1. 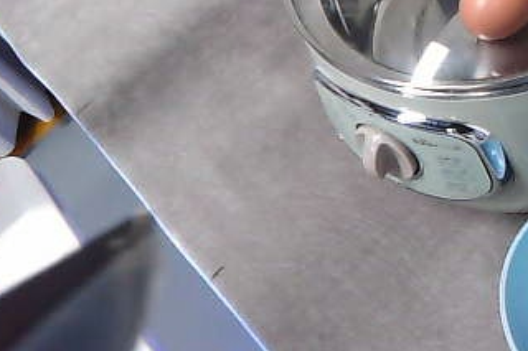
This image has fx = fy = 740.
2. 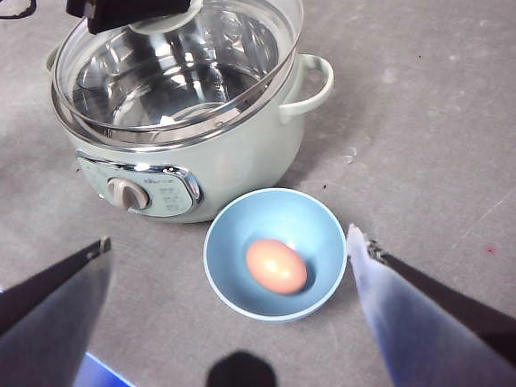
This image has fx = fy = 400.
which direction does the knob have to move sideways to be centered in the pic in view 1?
Left
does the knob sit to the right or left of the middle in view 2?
Left
